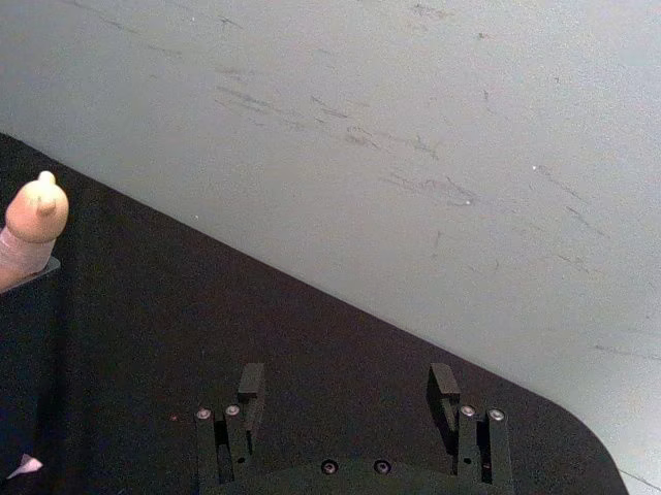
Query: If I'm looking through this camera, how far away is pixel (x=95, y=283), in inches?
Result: Approximately 13.7 in.
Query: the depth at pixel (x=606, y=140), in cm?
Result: Approximately 33.5 cm.
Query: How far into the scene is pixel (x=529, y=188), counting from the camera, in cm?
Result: Approximately 36.6 cm.
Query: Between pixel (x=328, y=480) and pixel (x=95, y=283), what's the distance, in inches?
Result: Approximately 12.7 in.
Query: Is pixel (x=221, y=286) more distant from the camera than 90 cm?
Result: No.
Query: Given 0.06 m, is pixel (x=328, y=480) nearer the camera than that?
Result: No.
